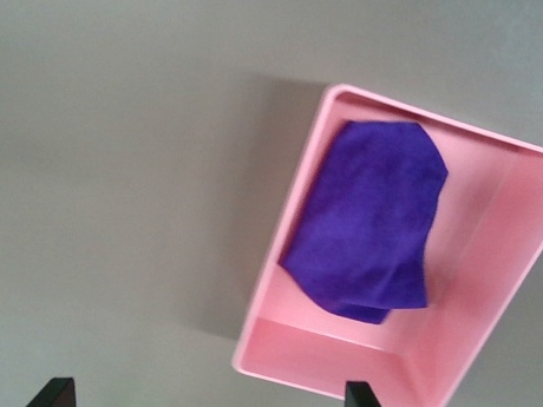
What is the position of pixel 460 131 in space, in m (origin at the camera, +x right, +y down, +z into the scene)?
(0.200, -0.076, 0.498)

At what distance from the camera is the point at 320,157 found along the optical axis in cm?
50.8

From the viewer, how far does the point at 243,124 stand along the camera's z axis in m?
0.496

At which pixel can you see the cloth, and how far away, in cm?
(373, 216), 51.7 cm

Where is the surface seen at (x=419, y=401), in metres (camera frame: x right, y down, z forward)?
(0.174, 0.234, 0.536)

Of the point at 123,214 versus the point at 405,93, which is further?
the point at 123,214

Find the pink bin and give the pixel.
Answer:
[289,358]

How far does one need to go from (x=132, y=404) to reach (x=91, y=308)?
6.67 inches

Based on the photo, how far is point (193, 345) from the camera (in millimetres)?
602

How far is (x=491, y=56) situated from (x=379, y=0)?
0.415ft

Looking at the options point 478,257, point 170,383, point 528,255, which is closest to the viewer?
point 528,255

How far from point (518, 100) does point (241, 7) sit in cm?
29.9

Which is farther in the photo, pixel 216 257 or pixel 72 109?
pixel 216 257

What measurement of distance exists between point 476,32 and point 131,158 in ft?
1.244

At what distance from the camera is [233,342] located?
0.600 meters

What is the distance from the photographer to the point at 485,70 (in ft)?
1.566

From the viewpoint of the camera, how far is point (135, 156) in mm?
508

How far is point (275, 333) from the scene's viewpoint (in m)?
0.570

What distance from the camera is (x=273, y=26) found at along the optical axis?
0.462m
